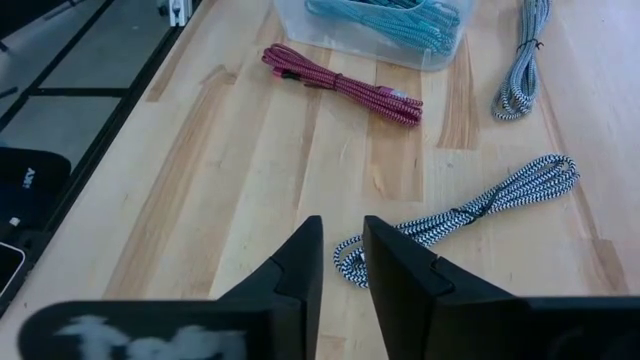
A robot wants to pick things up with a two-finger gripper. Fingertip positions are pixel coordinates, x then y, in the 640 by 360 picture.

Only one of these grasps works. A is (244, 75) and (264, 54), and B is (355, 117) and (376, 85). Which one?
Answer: B

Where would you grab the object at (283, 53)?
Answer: [[315, 106], [352, 68]]

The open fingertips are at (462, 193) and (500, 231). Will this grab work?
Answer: Yes

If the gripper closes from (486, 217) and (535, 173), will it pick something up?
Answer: No

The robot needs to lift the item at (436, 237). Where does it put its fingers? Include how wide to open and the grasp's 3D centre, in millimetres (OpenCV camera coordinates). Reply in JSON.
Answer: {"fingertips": [[473, 182], [514, 229]], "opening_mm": 39, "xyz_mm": [115, 18, 213]}

